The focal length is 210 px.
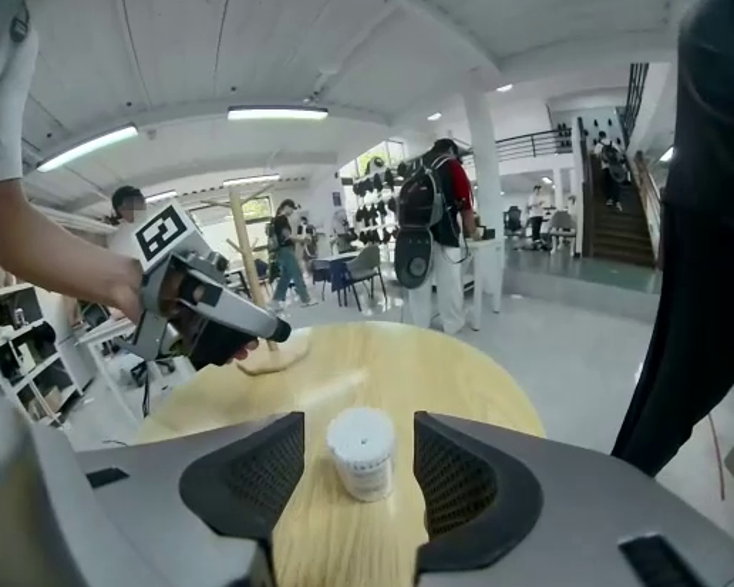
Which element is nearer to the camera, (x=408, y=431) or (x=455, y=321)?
(x=408, y=431)

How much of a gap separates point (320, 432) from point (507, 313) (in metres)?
2.389

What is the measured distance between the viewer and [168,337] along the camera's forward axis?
17.6 cm

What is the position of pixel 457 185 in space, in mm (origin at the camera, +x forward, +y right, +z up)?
(1368, 632, 763)

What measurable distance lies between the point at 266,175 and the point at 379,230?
267.7 centimetres

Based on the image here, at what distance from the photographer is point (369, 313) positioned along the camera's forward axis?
2.546m

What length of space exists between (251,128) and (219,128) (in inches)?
17.29

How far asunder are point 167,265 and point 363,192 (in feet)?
11.331

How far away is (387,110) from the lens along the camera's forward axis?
8.748 feet

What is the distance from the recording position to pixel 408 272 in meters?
1.565

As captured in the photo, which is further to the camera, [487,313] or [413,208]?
[487,313]

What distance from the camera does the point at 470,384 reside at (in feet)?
0.936

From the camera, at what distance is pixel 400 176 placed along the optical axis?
2653 mm

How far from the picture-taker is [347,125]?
2920 mm

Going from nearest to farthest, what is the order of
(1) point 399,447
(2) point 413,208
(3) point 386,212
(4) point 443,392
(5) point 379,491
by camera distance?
(5) point 379,491 → (1) point 399,447 → (4) point 443,392 → (2) point 413,208 → (3) point 386,212

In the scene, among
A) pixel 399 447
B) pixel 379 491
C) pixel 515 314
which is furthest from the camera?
pixel 515 314

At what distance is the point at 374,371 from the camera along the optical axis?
361mm

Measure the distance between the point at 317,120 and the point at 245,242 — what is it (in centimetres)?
332.8

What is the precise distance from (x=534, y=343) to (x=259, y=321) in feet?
6.638

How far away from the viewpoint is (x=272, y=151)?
325.0 cm

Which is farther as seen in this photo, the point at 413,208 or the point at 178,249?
the point at 413,208

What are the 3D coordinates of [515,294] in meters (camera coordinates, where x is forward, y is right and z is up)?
(2.455, 1.914, 0.000)

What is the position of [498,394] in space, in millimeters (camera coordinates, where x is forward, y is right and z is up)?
(252, 183, -138)
